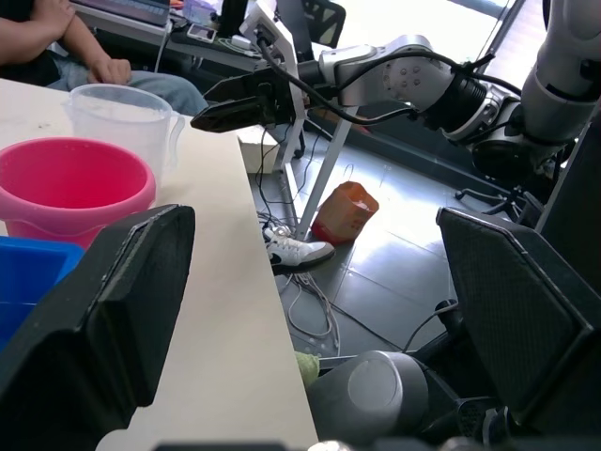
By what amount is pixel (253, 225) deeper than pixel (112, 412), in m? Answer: Along the optical axis, pixel (253, 225) is offset behind pixel (112, 412) by 0.386 m.
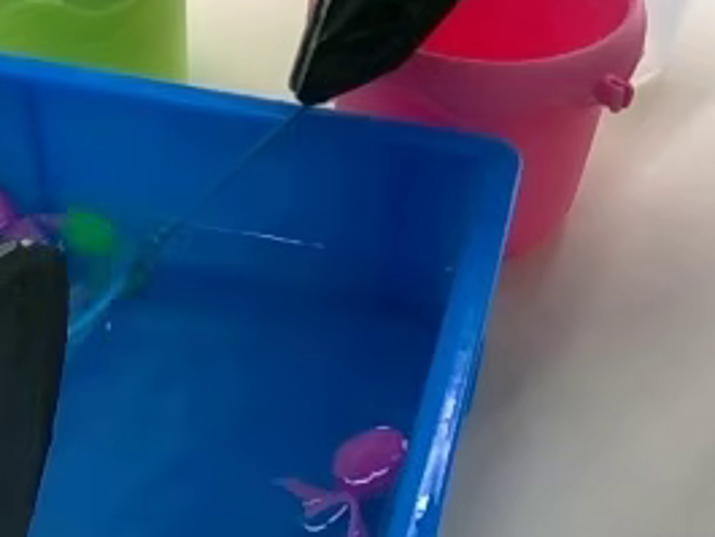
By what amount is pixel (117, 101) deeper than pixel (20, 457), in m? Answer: Along the optical axis, pixel (117, 101) is offset behind pixel (20, 457) by 0.249 m.
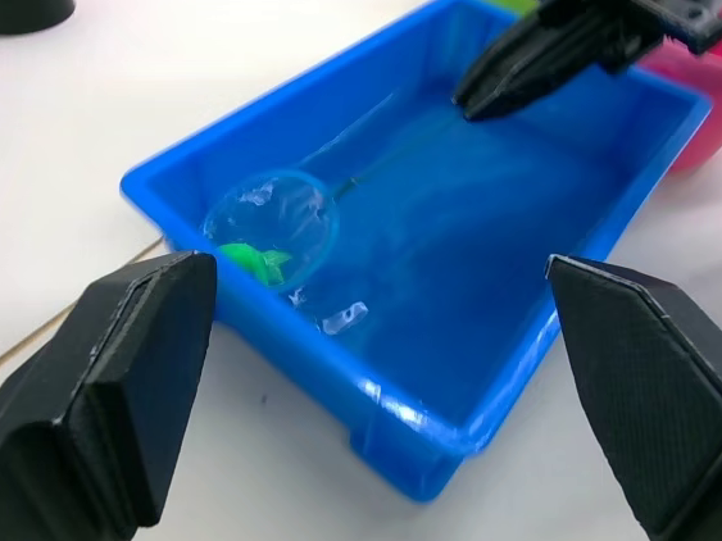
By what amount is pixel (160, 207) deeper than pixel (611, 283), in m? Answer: Along the optical axis, pixel (160, 207) is offset behind pixel (611, 283) by 0.140 m.
